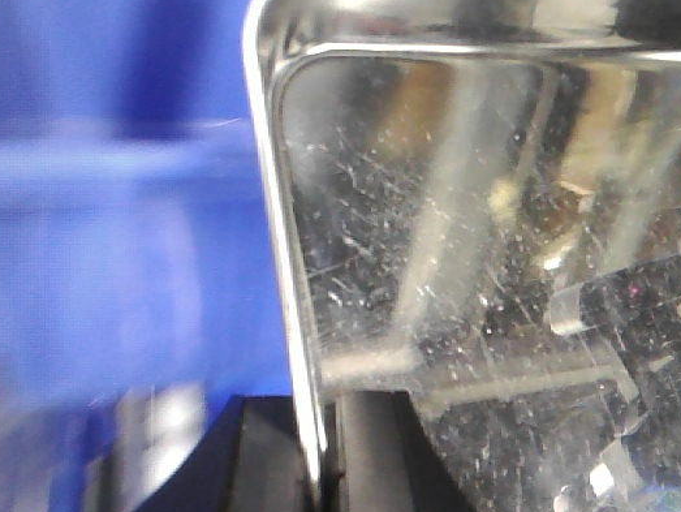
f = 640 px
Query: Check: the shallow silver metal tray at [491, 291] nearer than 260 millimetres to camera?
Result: yes
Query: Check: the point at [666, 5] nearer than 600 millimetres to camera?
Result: yes
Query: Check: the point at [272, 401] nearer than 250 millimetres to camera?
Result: yes
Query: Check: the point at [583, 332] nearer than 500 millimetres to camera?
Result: yes
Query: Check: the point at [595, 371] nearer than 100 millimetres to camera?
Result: no
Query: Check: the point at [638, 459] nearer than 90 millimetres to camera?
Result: no
